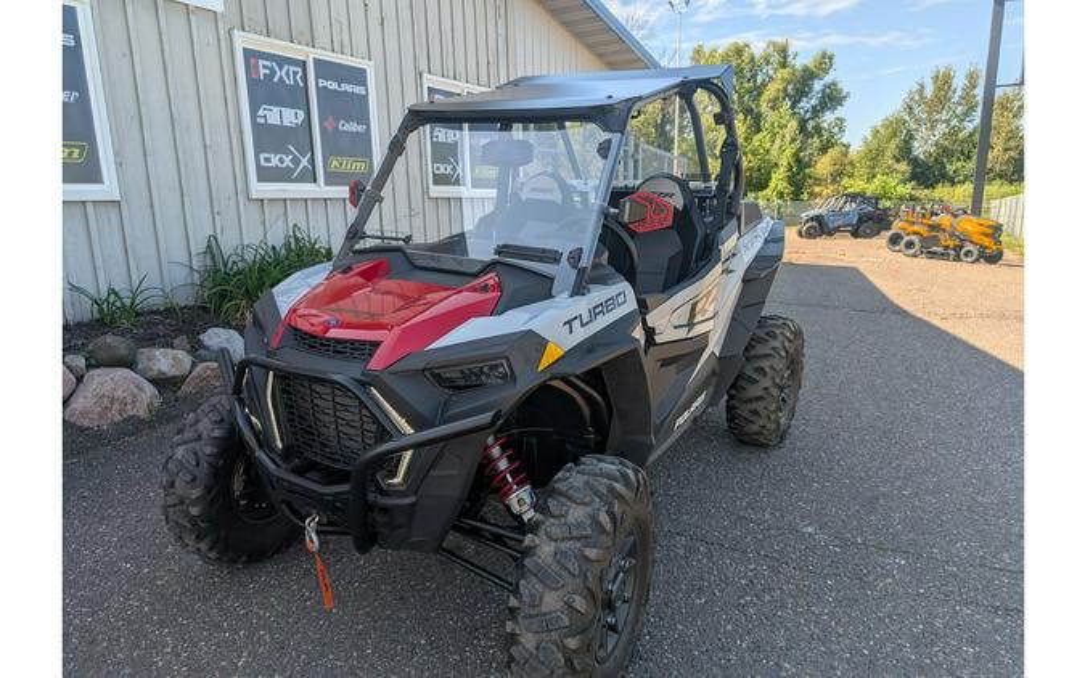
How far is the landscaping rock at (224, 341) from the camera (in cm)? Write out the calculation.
Edges: (197, 338), (244, 345)
True size ≈ 35.9 cm
Apparent size = √((244 − 197)² + (345 − 338)²) = 48 px
Focal length ≈ 650 px
Depth = focal length × true size ÷ apparent size = 650 × 35.9 ÷ 48 = 486.1 cm
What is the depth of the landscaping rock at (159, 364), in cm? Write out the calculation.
Edges: (134, 364), (193, 364)
True size ≈ 40.4 cm
Apparent size = 193 − 134 = 59 px
Depth = focal length × true size ÷ apparent size = 650 × 40.4 ÷ 59 = 445.1 cm
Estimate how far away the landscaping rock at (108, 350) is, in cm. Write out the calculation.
Edges: (85, 349), (137, 352)
True size ≈ 34.2 cm
Apparent size = √((137 − 85)² + (352 − 349)²) = 52 px
Depth = focal length × true size ÷ apparent size = 650 × 34.2 ÷ 52 = 427.5 cm
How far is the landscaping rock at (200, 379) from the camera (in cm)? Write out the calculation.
Edges: (181, 384), (221, 384)
True size ≈ 28.2 cm
Apparent size = 221 − 181 = 40 px
Depth = focal length × true size ÷ apparent size = 650 × 28.2 ÷ 40 = 458.2 cm
